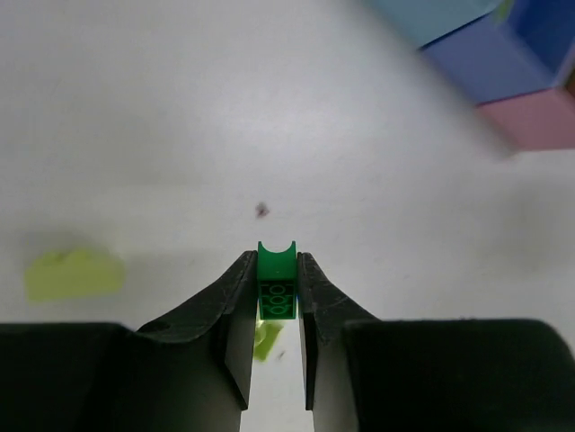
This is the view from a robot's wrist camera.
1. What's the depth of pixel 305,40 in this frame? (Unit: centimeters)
24.6
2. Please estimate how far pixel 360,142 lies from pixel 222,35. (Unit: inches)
4.8
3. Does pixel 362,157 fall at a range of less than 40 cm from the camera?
yes
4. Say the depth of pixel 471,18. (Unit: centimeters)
24.0
